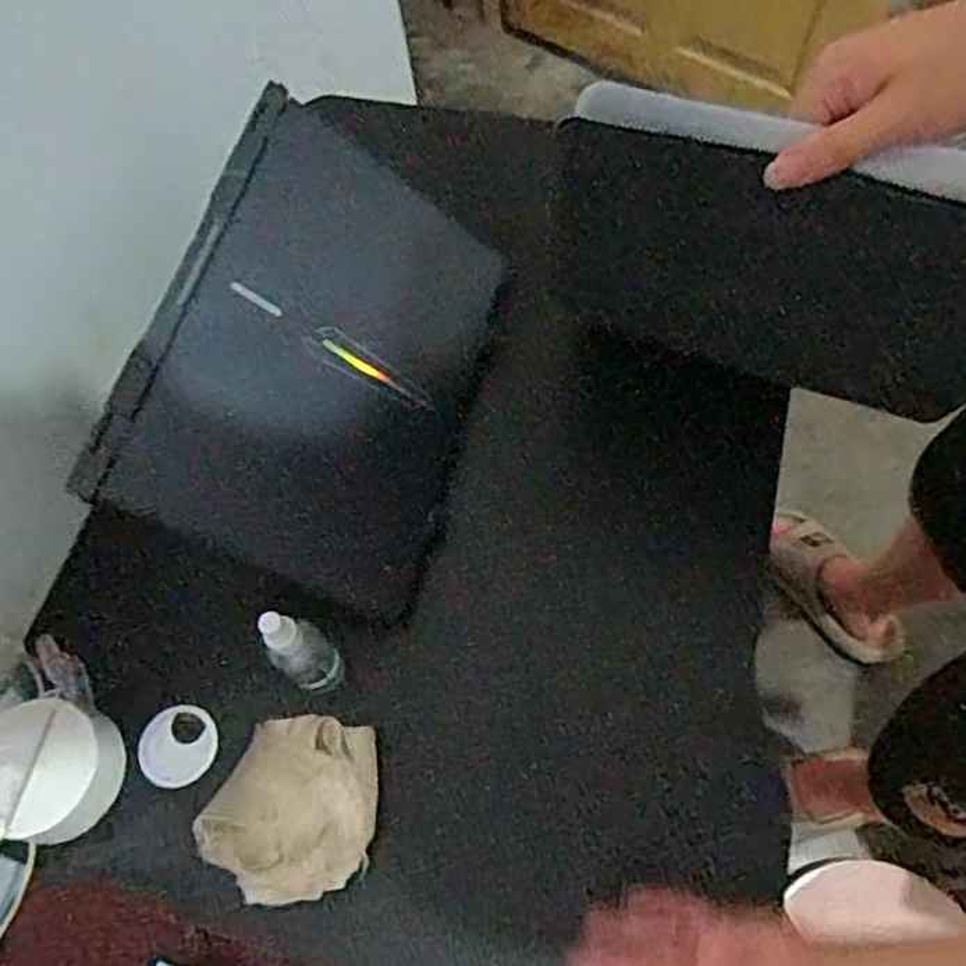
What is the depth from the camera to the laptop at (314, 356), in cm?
65.1
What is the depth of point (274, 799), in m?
0.542
